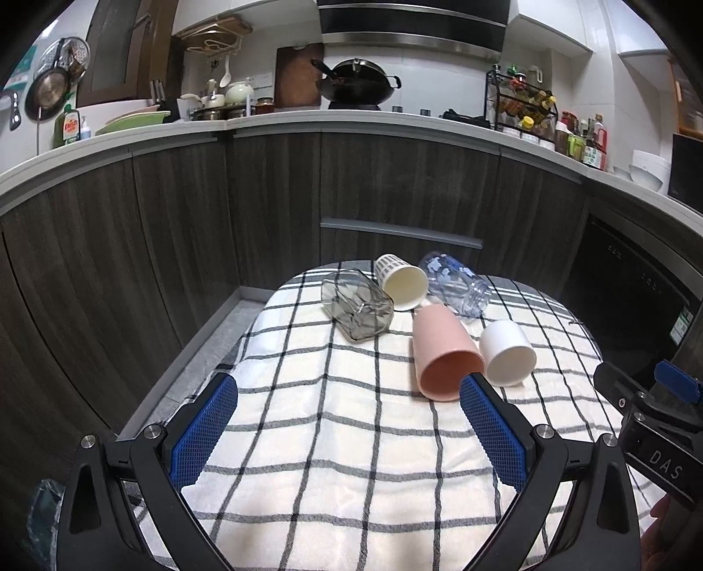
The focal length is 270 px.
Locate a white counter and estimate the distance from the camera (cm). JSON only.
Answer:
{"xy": [351, 120], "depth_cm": 70.0}

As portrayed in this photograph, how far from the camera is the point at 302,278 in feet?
1.549

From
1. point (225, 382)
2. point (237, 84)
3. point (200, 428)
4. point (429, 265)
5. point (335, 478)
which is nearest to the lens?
point (200, 428)

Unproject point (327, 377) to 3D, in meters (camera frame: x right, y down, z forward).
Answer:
(-0.024, 0.089, 0.290)

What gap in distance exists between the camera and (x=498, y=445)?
0.070 metres

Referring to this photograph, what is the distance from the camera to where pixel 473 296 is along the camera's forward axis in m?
0.369

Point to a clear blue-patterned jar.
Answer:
[454,283]

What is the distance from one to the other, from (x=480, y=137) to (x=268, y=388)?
85.5cm

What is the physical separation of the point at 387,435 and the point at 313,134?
0.864 m

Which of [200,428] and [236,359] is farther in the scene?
[236,359]

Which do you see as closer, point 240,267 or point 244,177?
point 244,177

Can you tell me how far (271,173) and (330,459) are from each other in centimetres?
91.1

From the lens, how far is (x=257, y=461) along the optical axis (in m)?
0.198

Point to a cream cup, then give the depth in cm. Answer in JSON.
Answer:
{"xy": [402, 281], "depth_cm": 38.6}

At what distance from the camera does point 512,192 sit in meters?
0.731

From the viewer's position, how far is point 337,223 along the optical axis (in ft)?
3.023

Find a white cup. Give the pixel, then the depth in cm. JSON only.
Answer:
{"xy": [507, 351], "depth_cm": 25.6}

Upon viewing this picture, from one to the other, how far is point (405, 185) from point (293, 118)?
0.431m

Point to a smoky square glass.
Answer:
(356,305)

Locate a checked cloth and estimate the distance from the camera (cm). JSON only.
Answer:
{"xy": [333, 439], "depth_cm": 22.6}

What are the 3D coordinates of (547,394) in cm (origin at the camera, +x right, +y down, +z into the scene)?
(25.8, 12.5, 26.4)

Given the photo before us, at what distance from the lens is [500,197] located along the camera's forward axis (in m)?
0.753

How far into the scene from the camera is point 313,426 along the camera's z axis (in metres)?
0.237
